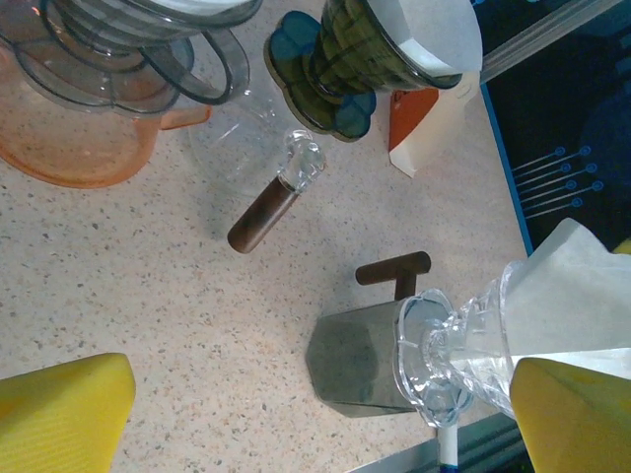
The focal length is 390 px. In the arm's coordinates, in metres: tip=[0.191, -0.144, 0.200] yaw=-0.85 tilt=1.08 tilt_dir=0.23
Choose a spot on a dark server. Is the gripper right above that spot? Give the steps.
Dark server: pixel (354, 360)
Spot straight below the gripper: (106, 390)
Offset right in the image ≈ 0.155 m
Offset up in the image ≈ 0.026 m
Image right, in the arm's axes = (cos(yaw), sin(yaw)) = (cos(-0.85), sin(-0.85)) = (0.660, -0.751)
Image up, in the arm's axes = (-sin(yaw), cos(yaw)) = (0.751, 0.660)
Move = offset right × image right + offset up × image up = 0.155 × (0.660, -0.751) + 0.026 × (0.751, 0.660) = (0.122, -0.099) m
New position = tip + move = (0.191, -0.144) + (0.122, -0.099) = (0.313, -0.243) m
Length of the move = √(0.122² + (-0.099)²) = 0.157 m
Lined up (within 0.02 m)? 0.157 ≥ 0.02, so no
